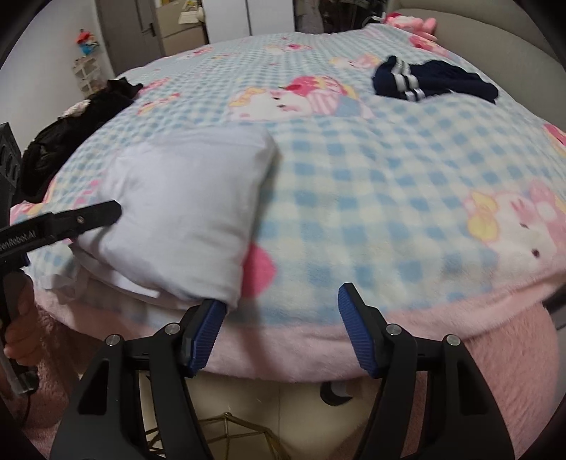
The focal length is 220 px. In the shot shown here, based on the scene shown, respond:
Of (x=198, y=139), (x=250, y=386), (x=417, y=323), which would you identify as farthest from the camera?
(x=250, y=386)

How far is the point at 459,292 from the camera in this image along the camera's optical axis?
10.0cm

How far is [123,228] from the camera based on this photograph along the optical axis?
0.386ft

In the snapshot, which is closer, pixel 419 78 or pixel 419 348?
pixel 419 348

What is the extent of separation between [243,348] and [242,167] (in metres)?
0.118

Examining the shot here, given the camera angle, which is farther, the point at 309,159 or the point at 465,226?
the point at 309,159

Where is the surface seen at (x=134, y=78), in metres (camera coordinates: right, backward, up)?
(-0.798, -0.750, 0.822)

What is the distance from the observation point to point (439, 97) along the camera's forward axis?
193mm

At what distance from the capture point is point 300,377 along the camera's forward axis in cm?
12.5

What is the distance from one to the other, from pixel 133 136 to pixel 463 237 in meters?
0.431

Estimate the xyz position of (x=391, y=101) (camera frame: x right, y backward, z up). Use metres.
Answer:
(0.153, -0.235, 0.179)

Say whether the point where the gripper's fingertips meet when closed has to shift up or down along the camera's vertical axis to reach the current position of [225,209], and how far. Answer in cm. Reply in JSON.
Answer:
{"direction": "up", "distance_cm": 4.8}

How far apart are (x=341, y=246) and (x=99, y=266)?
7.08 inches

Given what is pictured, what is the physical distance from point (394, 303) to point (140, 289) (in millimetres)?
153

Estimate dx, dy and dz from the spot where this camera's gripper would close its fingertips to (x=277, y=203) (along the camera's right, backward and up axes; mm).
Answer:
(-4, -22, 55)

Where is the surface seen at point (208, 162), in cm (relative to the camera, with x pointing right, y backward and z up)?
(-4.8, -13.3, 4.4)

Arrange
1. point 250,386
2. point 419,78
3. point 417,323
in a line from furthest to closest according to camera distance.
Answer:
point 250,386 > point 419,78 > point 417,323

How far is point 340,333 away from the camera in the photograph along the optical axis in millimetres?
116

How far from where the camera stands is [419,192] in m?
0.145

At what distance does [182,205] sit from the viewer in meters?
0.115

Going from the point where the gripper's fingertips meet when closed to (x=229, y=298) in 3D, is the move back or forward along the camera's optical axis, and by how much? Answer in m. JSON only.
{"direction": "back", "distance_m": 0.025}

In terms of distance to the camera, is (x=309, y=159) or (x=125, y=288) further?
(x=309, y=159)

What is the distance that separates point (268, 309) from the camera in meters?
0.124

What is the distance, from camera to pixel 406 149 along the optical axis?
18.0 cm

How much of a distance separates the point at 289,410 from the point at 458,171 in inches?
24.18

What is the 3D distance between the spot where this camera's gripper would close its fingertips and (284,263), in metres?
0.016

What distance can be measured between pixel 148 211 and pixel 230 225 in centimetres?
5.5
